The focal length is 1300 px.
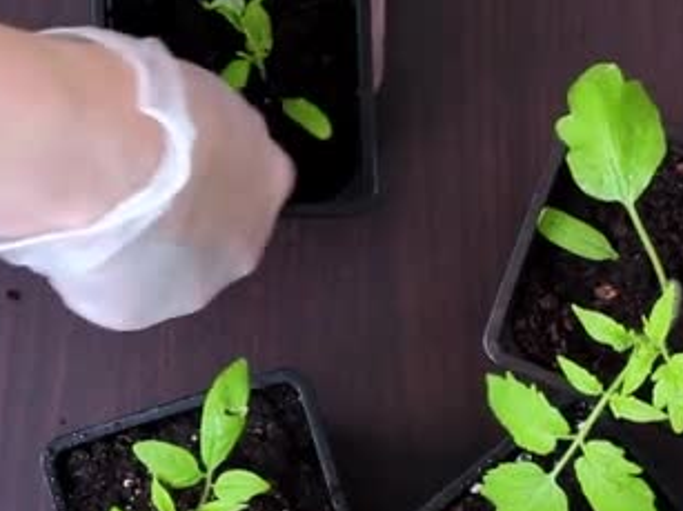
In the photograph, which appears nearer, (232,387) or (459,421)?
(232,387)

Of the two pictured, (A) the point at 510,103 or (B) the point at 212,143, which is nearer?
(B) the point at 212,143

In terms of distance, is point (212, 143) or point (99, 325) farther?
point (99, 325)

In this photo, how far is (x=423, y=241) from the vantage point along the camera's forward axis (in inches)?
25.8

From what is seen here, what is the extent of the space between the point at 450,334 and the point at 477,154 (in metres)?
0.09

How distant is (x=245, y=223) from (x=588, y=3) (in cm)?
23

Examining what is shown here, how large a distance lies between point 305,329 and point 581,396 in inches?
5.6

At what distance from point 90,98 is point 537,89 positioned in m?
0.28

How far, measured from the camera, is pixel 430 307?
654 mm

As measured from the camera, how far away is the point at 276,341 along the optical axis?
649mm

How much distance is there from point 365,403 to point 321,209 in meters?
0.11

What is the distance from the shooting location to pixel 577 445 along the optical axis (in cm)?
54

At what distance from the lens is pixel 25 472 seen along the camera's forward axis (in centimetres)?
64

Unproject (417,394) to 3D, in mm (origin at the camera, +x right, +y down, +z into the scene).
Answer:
(38, 69, 649)

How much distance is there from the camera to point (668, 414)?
531mm

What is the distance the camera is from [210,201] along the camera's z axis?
1.78 feet

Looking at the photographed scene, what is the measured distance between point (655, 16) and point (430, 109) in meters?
0.13

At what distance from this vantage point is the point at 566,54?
67cm

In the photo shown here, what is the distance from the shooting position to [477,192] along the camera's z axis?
659 millimetres

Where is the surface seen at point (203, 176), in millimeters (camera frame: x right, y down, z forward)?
(-56, -32, 528)

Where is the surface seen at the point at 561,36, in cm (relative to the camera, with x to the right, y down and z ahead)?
(11, -11, 67)
